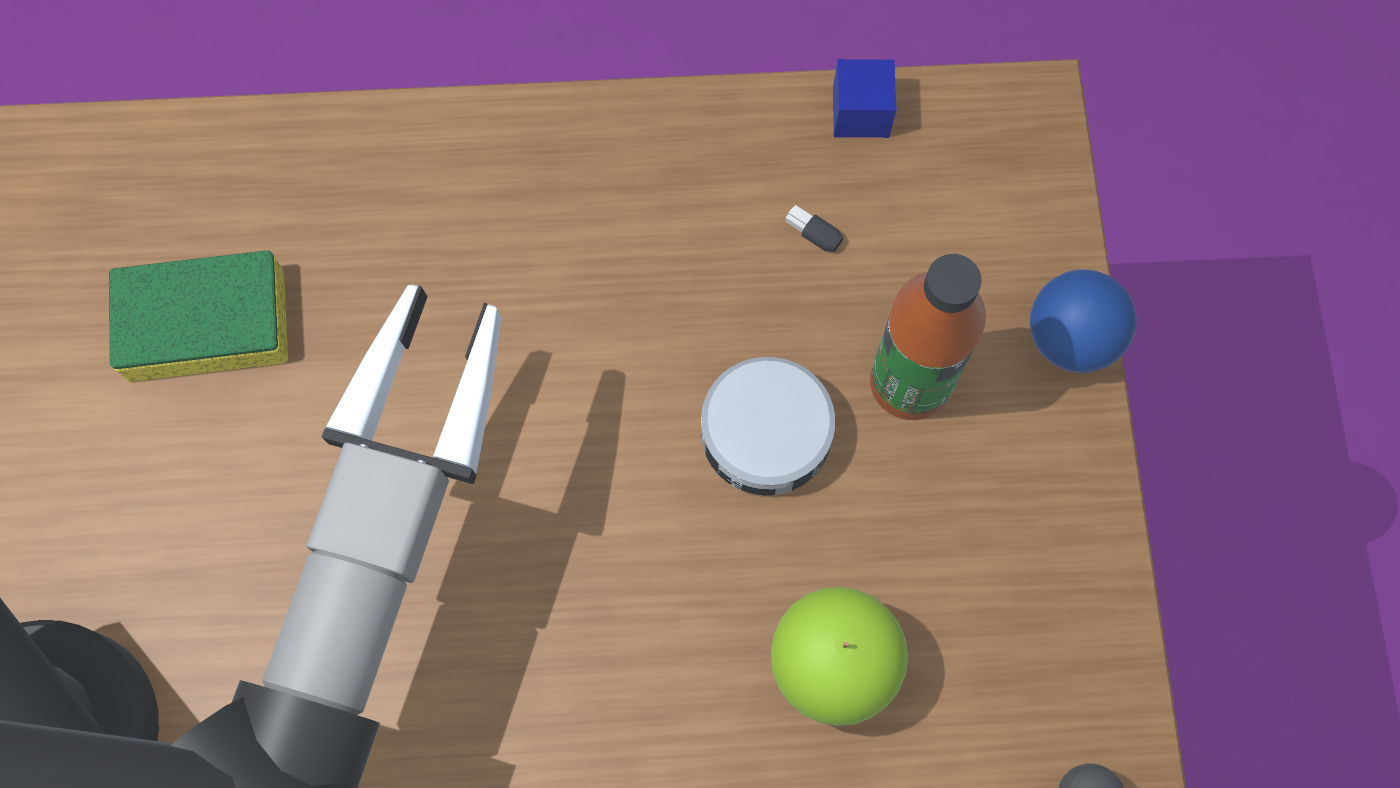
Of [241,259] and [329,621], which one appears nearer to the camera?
[329,621]

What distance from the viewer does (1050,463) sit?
974 millimetres

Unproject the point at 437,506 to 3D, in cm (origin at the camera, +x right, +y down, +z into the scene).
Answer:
(-14.6, 6.2, 83.3)

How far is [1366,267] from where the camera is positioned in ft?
5.758

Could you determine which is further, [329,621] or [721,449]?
[721,449]

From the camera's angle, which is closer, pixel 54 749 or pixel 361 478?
pixel 54 749

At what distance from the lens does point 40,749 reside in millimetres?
683

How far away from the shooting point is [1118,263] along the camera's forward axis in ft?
5.760

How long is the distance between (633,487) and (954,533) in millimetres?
208

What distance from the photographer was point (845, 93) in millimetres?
1015

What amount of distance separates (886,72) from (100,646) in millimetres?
622

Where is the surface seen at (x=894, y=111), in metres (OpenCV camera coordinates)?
(0.131, -0.191, 1.012)

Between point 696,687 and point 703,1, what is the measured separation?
115.2 cm

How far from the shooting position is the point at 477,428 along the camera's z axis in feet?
2.724

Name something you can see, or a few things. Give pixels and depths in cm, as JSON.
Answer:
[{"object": "bottle", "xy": [929, 338], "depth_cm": 85.7}, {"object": "sponge", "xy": [197, 316], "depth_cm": 97.0}]

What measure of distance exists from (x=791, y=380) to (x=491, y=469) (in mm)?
202

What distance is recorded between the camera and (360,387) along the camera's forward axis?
83.9 cm

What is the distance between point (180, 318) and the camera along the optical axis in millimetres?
969
